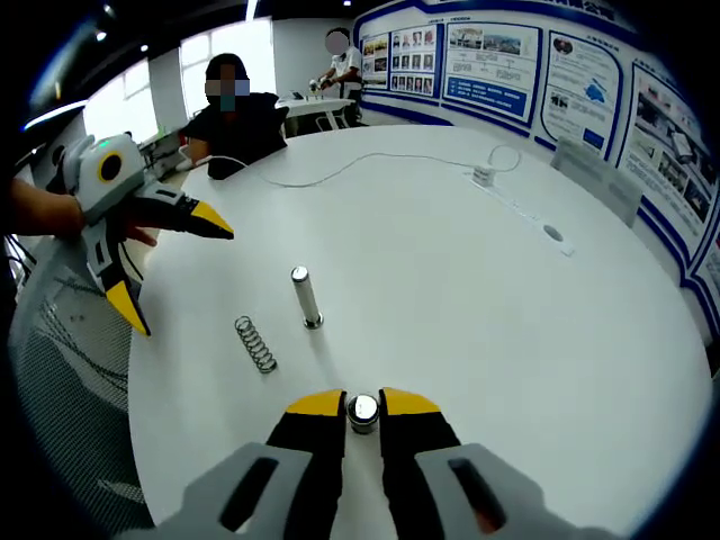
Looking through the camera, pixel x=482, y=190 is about 0.373 m away.
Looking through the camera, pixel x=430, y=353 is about 0.172 m away.
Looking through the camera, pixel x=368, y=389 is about 0.154 m away.
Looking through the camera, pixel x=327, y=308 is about 0.202 m away.
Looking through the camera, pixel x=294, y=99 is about 2.440 m away.
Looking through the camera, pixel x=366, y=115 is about 3.717 m away.
